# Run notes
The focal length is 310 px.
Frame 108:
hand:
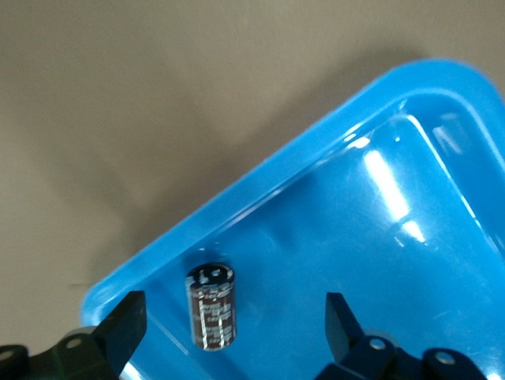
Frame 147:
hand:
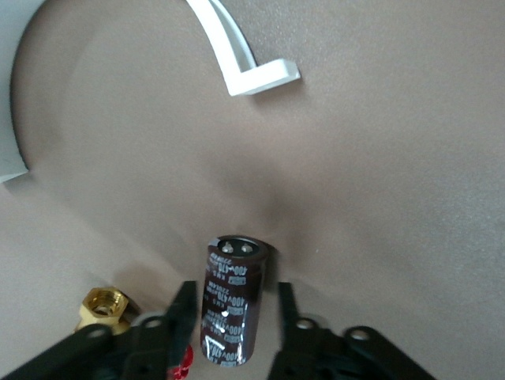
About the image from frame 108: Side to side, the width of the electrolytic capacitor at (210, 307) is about 2.7 centimeters.
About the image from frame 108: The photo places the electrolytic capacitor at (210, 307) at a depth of 18.1 centimeters.
